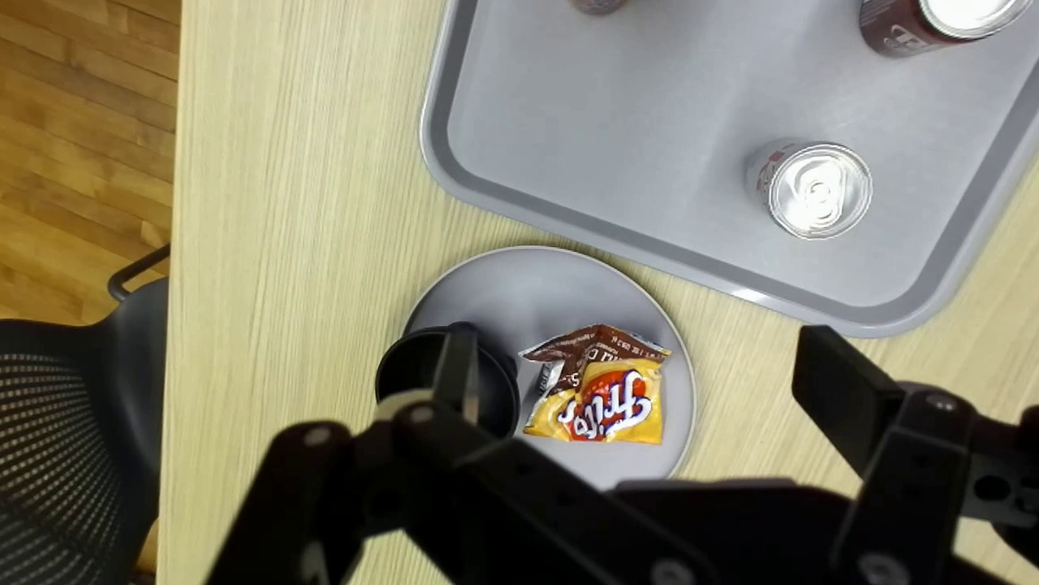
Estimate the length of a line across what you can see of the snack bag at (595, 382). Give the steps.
True span ≈ 10.1 cm
Edges: (541, 381), (660, 385)
Apparent span = sqrt((660 - 541)^2 + (385 - 381)^2) = 119 px
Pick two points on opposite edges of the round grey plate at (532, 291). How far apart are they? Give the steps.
True span ≈ 24.7 cm
Edges: (469, 260), (683, 458)
Apparent span = sqrt((683 - 469)^2 + (458 - 260)^2) = 292 px
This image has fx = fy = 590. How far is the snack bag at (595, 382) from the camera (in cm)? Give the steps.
Distance = focal length * true span / apparent span = 590 * 10.1 / 119 = 50.1 cm
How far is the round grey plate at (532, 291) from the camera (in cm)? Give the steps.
Distance = focal length * true span / apparent span = 590 * 24.7 / 292 = 49.9 cm
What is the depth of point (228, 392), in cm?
60.6
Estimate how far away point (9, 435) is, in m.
0.827
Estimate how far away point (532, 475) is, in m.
0.088
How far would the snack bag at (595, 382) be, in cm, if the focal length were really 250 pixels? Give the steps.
Distance = focal length * true span / apparent span = 250 * 10.1 / 119 = 21.2 cm
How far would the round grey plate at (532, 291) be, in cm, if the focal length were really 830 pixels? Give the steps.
Distance = focal length * true span / apparent span = 830 * 24.7 / 292 = 70.2 cm
